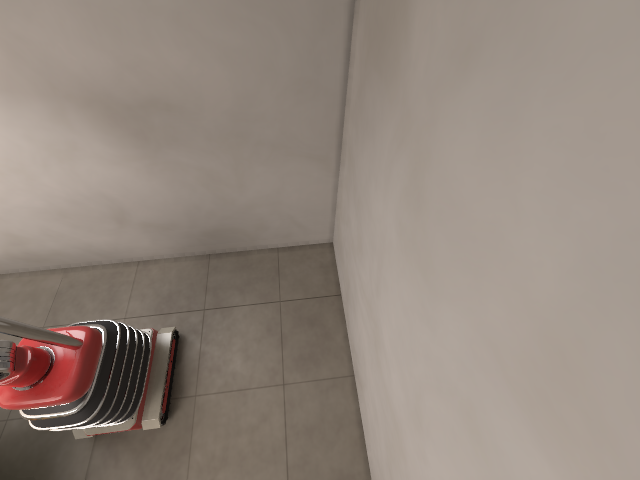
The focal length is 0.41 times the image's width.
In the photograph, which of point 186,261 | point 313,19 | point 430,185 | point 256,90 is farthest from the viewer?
point 186,261

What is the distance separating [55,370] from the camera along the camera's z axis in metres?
1.208

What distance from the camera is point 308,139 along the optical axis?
1.527 metres

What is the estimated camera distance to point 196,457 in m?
1.719

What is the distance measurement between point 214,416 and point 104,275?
4.937 feet

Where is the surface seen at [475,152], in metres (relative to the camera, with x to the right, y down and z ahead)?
(0.240, -0.135, 0.428)

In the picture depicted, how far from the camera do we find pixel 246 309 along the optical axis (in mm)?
2199

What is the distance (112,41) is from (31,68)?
1.185ft

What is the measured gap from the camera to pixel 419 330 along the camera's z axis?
71.5 centimetres

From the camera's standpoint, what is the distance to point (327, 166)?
5.630ft

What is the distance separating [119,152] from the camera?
1.459 meters

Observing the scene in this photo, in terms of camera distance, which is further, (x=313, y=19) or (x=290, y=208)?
(x=290, y=208)

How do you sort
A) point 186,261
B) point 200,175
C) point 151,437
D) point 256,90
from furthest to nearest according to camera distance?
point 186,261 > point 151,437 > point 200,175 > point 256,90

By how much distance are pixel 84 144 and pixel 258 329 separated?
154.5 cm

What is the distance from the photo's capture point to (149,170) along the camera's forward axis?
1.584 m

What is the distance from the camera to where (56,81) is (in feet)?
3.733

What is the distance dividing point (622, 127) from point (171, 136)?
5.292ft

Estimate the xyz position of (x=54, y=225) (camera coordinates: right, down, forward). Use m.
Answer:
(-1.809, -0.099, 1.892)

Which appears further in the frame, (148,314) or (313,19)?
(148,314)

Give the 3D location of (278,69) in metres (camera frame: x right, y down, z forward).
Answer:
(-0.179, -0.735, 1.197)

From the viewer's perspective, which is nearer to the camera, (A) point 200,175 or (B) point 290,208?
(A) point 200,175

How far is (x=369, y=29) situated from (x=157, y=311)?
2298 millimetres

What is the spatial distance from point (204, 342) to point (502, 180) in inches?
86.28
